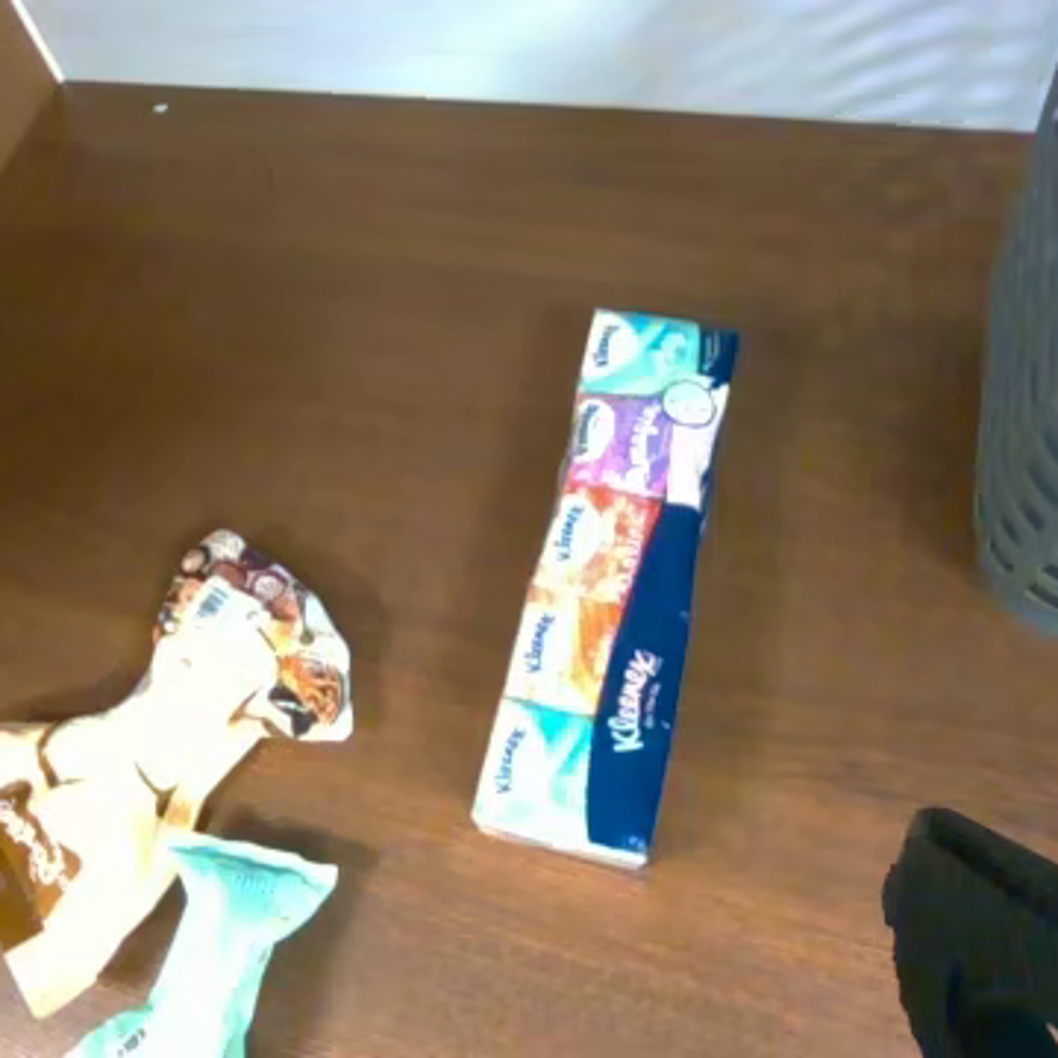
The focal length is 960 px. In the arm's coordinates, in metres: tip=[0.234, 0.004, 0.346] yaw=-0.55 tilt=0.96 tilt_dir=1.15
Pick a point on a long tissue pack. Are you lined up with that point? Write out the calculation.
Long tissue pack: pixel (574, 777)
Spot straight below the gripper: (570, 1002)
Error right in the picture ~ 0.009 m
Error up in the picture ~ 0.083 m
Picture right, in the arm's axes = (cos(yaw), sin(yaw)) = (cos(-0.55), sin(-0.55)) = (0.853, -0.523)
Picture up, in the arm's axes = (-sin(yaw), cos(yaw)) = (0.523, 0.853)
Move = error right * picture right + error up * picture up = 0.009 * (0.853, -0.523) + 0.083 * (0.523, 0.853) = (0.051, 0.066) m
Target = tip + move = (0.234, 0.004) + (0.051, 0.066) = (0.285, 0.070) m
Length of the move = sqrt(0.051**2 + 0.066**2) = 0.083 m
Lined up (within 0.02 m)? 0.083 >= 0.02, so no
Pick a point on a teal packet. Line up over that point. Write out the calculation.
Teal packet: pixel (260, 891)
Spot straight below the gripper: (570, 1002)
Error right in the picture ~ -0.135 m
Error up in the picture ~ 0.044 m
Picture right, in the arm's axes = (cos(yaw), sin(yaw)) = (cos(-0.55), sin(-0.55)) = (0.853, -0.523)
Picture up, in the arm's axes = (-sin(yaw), cos(yaw)) = (0.523, 0.853)
Move = error right * picture right + error up * picture up = -0.135 * (0.853, -0.523) + 0.044 * (0.523, 0.853) = (-0.092, 0.108) m
Target = tip + move = (0.234, 0.004) + (-0.092, 0.108) = (0.142, 0.112) m
Length of the move = sqrt((-0.092)**2 + 0.108**2) = 0.142 m
Lined up already (within 0.02 m)? 0.142 >= 0.02, so no
